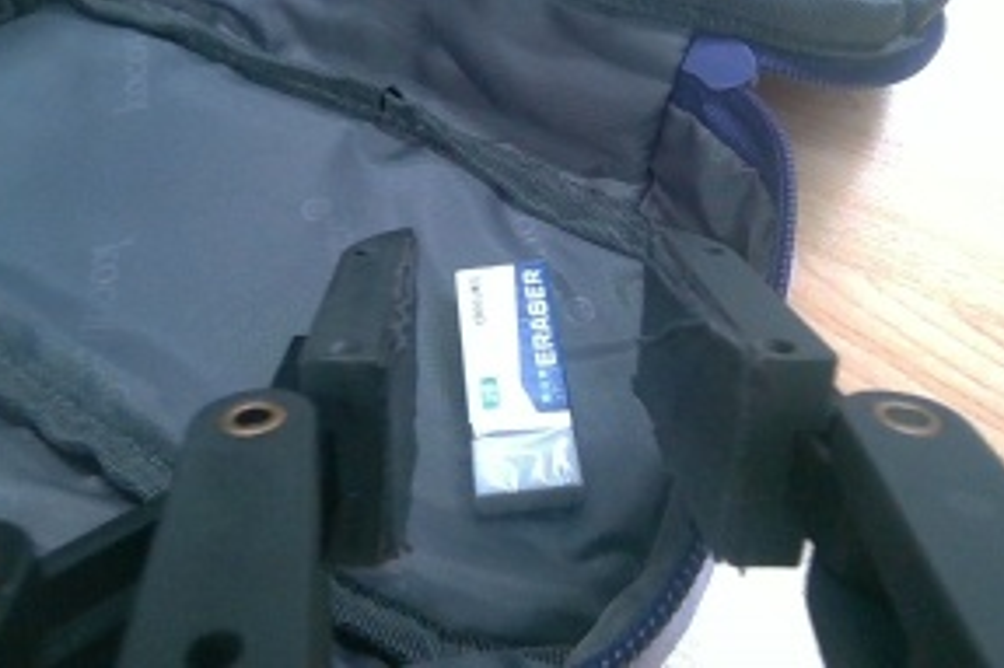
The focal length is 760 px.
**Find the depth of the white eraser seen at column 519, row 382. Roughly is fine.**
Around 13 centimetres.

